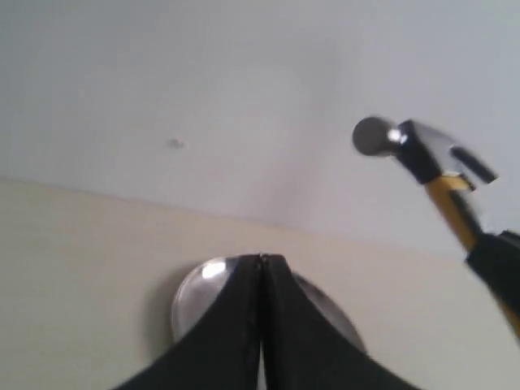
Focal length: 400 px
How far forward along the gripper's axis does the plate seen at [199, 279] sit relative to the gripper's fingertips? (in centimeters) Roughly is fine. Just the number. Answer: 35
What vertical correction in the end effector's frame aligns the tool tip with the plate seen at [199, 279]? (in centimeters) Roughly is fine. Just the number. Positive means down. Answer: 24
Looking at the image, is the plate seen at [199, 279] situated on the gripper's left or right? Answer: left
